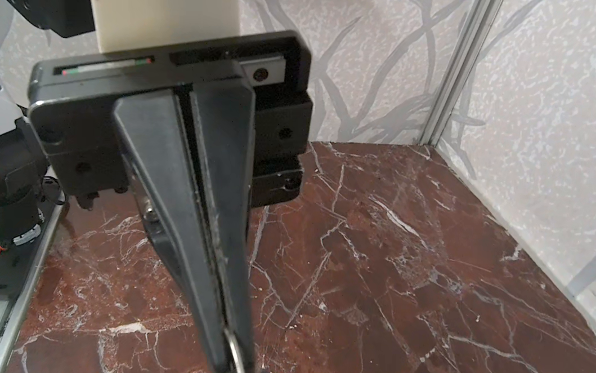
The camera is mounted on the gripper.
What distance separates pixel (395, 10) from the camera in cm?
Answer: 74.8 cm
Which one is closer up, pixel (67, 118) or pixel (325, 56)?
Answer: pixel (67, 118)
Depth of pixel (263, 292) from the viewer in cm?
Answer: 48.3 cm
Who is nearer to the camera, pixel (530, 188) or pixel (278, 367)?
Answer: pixel (278, 367)
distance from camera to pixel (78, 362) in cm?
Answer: 36.4 cm
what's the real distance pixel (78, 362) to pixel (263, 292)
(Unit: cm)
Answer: 21.7 cm
